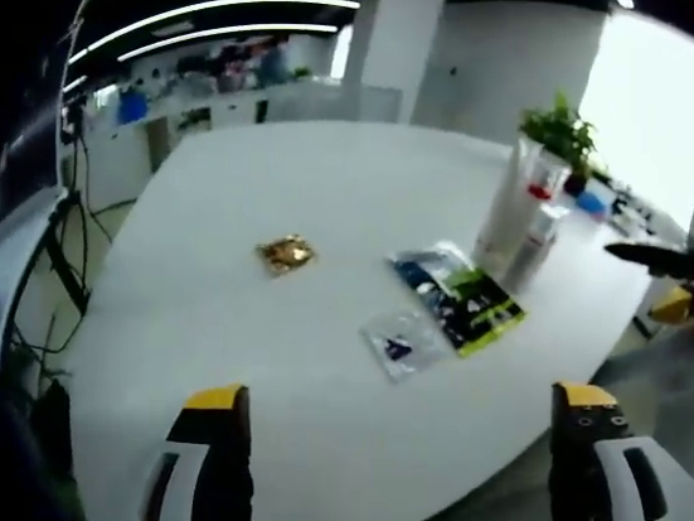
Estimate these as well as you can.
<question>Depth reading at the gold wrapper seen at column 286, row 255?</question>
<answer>33.1 cm</answer>
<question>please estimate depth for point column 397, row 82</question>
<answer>229.3 cm</answer>
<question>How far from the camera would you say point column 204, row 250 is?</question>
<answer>32.8 cm</answer>
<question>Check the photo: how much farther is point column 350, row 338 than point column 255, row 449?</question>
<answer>8.7 cm</answer>
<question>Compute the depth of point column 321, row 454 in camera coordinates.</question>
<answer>15.9 cm</answer>
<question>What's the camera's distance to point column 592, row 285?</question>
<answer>33.1 cm</answer>
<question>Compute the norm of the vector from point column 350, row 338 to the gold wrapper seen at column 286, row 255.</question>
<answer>14.2 cm</answer>
